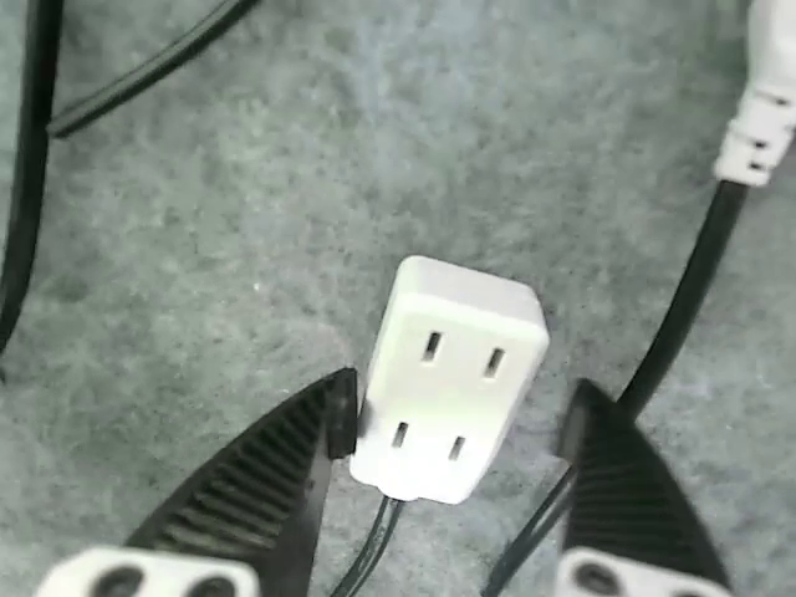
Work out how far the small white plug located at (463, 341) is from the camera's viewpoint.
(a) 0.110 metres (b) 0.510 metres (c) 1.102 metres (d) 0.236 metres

(a) 0.110 metres

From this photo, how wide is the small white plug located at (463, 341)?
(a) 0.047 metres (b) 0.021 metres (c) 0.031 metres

(c) 0.031 metres

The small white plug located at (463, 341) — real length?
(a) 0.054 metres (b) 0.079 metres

(a) 0.054 metres

